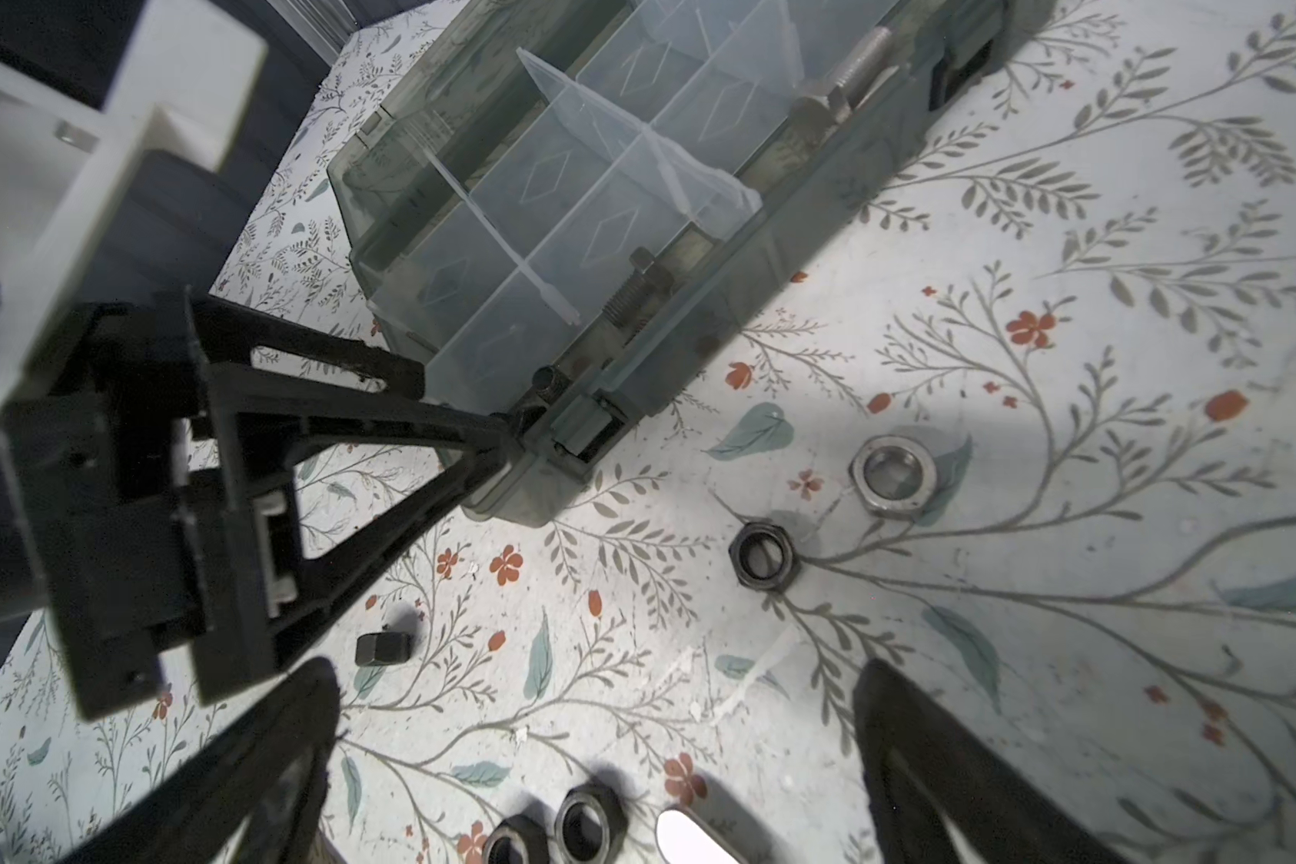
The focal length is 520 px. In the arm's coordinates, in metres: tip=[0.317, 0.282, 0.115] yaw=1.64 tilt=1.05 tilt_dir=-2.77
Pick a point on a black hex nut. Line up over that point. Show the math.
Black hex nut: at (579, 827)
Where the gripper would land: (732, 690)
Error right in the image: about -0.057 m
Error up in the image: about -0.038 m
Image right, in the arm's axes = (cos(yaw), sin(yaw)) = (cos(1.64), sin(1.64)) = (-0.069, 0.998)
Image up, in the arm's axes = (-sin(yaw), cos(yaw)) = (-0.998, -0.069)
Move = error right * image right + error up * image up = -0.057 * (-0.069, 0.998) + (-0.038) * (-0.998, -0.069) = (0.042, -0.054) m
Target = tip + move = (0.317, 0.282) + (0.042, -0.054) = (0.359, 0.228) m
Distance to move = sqrt(0.042^2 + (-0.054)^2) = 0.068 m
Lined up before the move (within 0.02 m)? 0.068 >= 0.02, so no
